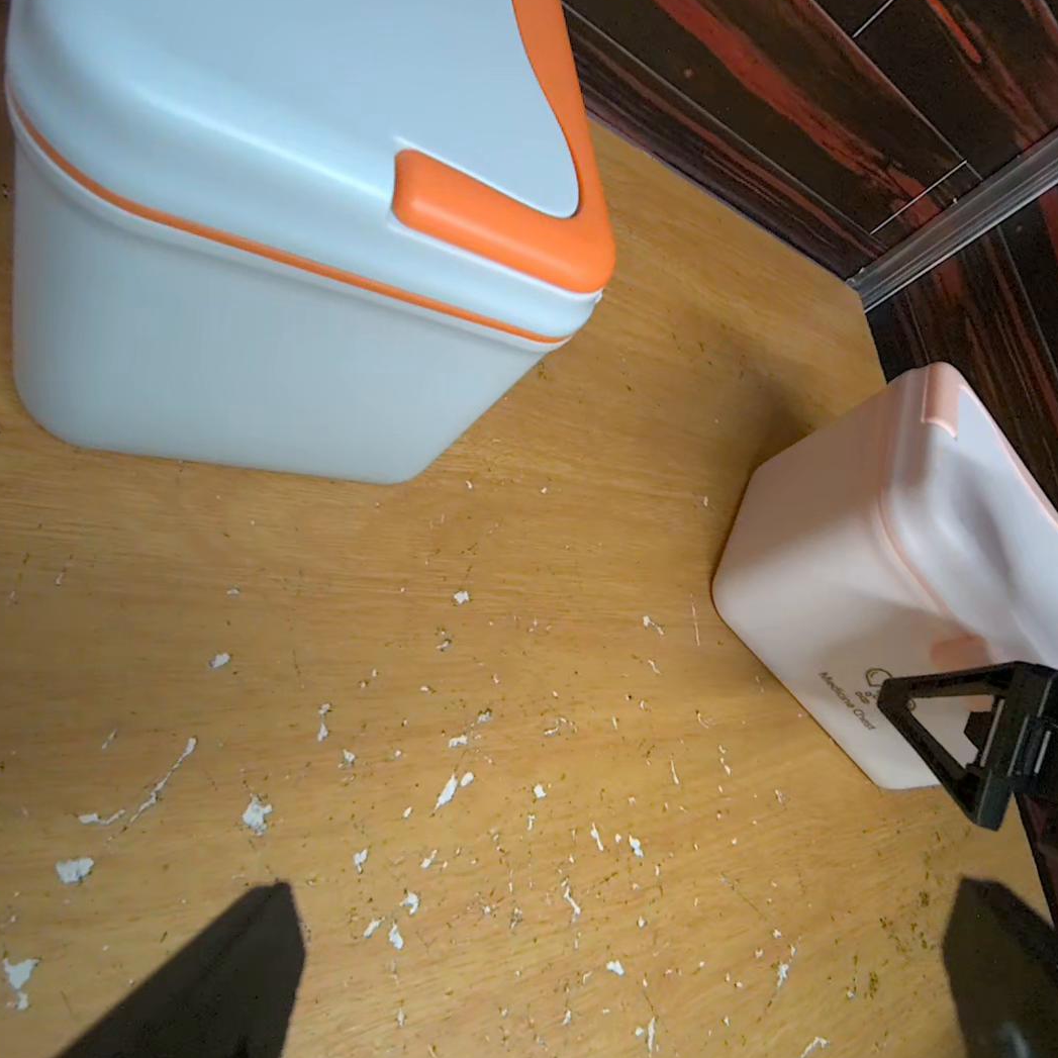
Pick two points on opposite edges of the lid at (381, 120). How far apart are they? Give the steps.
Physical span ≈ 15.4 cm
Edge pixels: (23, 120), (585, 120)
Span in the image = 585 − 23 = 562 px
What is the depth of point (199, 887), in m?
0.222
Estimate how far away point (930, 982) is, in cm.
8.4
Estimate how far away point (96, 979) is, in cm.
19.9
